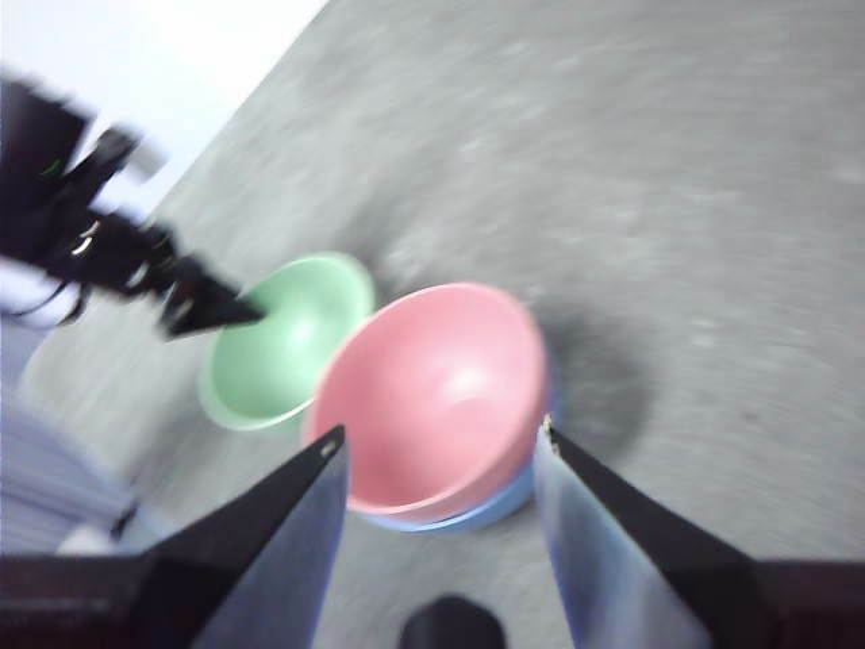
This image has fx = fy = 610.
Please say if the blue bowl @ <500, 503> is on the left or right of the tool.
Right

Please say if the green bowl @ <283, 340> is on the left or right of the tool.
Left

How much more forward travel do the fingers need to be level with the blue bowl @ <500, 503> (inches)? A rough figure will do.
Roughly 6 inches

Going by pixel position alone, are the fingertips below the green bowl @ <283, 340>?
Yes

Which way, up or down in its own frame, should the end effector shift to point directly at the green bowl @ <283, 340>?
Down

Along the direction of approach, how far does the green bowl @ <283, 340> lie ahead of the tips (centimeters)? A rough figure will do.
Roughly 37 centimeters

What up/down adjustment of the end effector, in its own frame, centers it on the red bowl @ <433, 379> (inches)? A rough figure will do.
Down by 5 inches

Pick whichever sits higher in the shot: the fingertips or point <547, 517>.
The fingertips

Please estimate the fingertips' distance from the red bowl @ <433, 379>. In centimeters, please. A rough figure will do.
Roughly 29 centimeters

